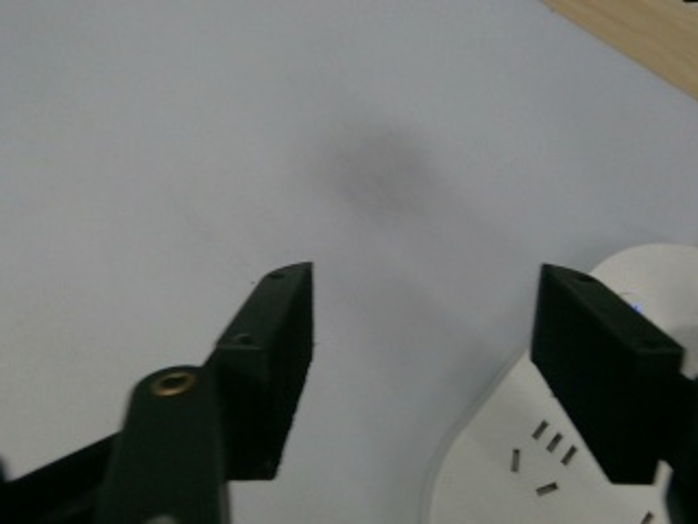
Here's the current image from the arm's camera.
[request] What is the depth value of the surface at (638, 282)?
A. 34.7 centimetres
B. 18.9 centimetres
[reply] B
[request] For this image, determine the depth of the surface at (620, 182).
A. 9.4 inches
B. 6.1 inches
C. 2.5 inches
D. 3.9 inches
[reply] A
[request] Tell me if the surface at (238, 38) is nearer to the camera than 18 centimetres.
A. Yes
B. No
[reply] B
